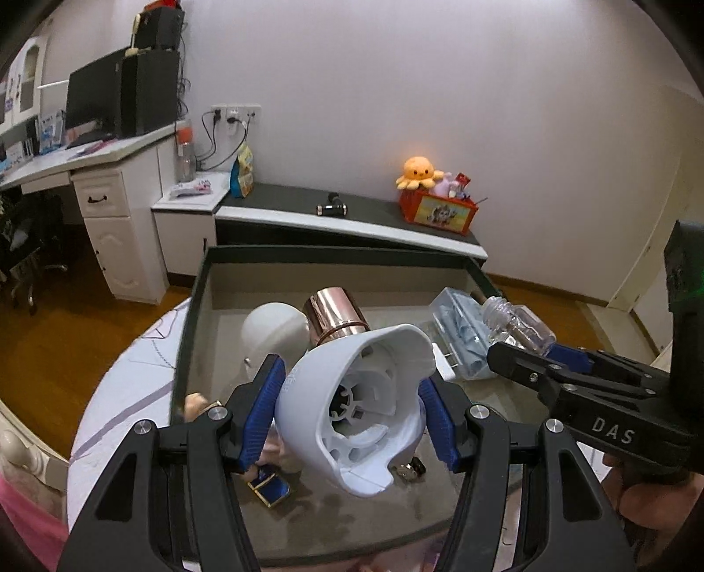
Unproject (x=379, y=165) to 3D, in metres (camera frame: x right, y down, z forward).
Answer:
(0.163, -0.592, 1.194)

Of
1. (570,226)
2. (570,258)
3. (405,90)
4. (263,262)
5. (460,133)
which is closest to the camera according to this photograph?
(263,262)

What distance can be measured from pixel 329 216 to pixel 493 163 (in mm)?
922

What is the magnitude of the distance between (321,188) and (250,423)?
1312 millimetres

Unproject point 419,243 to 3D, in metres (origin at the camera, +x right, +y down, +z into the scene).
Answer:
(0.294, -0.185, 1.050)

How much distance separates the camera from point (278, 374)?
0.338ft

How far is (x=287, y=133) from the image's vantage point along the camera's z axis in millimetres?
1073

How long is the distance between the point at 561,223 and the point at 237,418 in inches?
80.55

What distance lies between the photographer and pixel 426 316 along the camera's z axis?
28.0cm

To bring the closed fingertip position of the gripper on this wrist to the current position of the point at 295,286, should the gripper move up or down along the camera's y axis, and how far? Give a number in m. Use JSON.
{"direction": "up", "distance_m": 0.038}

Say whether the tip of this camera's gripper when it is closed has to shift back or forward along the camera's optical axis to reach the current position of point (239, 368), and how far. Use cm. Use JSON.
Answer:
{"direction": "forward", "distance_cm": 6.6}

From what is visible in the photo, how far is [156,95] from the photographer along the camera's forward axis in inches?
26.75

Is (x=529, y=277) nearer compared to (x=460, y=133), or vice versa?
(x=460, y=133)

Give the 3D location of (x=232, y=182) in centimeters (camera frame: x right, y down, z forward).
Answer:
(-48.7, -45.8, 102.7)

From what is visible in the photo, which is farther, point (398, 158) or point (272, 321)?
point (398, 158)

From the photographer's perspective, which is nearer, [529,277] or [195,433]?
[195,433]

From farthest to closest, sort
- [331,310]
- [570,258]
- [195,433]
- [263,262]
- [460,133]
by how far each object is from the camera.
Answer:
[570,258]
[460,133]
[263,262]
[331,310]
[195,433]

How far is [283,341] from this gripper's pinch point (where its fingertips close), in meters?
0.045

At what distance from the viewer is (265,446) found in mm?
120

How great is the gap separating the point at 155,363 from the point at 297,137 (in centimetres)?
118.4

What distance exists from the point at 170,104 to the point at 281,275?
120.6 cm

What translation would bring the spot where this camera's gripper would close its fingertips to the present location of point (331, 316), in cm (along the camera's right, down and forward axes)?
(-1.0, -1.5, 7.3)

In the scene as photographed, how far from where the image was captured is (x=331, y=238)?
101.9cm

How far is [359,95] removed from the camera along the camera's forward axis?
37.99 inches

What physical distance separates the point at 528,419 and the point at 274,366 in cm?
23.0

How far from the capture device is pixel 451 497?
0.143 m

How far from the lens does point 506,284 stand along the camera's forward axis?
170.5 cm
